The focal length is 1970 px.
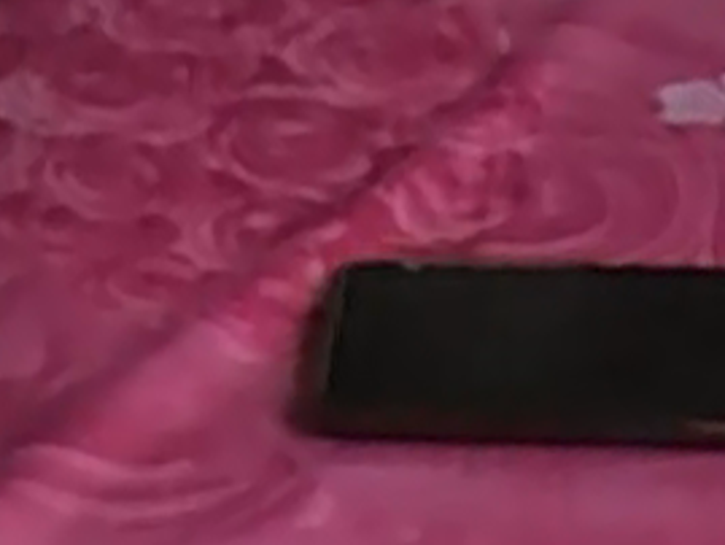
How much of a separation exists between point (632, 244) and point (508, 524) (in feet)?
0.453

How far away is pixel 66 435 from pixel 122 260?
3.29 inches

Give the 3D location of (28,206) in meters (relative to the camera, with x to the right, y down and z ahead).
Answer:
(-0.106, -0.021, 0.650)

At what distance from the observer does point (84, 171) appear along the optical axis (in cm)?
65.5

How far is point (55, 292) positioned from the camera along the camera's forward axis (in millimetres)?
603

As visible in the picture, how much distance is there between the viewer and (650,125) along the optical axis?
0.665 meters

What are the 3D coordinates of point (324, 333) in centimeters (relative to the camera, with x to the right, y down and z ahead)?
(-1.1, 1.7, 56.5)

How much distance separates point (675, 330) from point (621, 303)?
2.2cm

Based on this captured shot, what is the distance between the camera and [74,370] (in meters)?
0.572

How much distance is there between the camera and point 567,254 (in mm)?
614

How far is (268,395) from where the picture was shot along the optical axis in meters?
0.555

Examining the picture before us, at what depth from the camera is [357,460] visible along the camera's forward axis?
20.96 inches

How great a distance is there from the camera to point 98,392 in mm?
561

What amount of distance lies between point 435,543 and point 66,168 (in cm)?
21.1

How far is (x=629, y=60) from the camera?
2.219ft

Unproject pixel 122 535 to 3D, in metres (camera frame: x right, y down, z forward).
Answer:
(-0.062, 0.068, 0.520)

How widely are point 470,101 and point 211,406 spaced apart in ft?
0.543

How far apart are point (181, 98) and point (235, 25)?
0.051m
